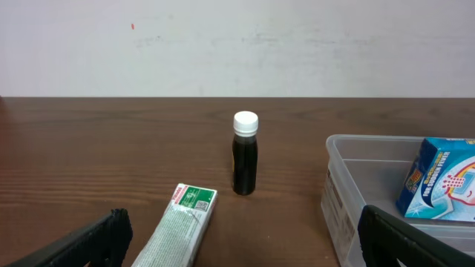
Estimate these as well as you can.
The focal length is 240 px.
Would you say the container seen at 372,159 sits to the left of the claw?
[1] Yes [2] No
[2] No

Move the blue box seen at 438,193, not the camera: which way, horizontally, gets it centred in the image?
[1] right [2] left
[2] left

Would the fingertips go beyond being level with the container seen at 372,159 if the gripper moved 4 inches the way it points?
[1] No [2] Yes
[1] No

